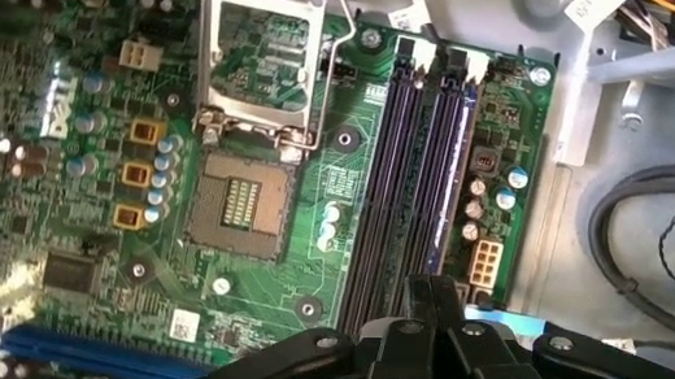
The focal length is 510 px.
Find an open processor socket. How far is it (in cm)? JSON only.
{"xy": [245, 197], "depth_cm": 21.7}
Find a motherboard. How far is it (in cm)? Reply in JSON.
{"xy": [110, 245], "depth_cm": 21.7}
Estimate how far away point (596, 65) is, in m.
0.203
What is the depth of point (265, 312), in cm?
21.9
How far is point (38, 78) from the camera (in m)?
0.216
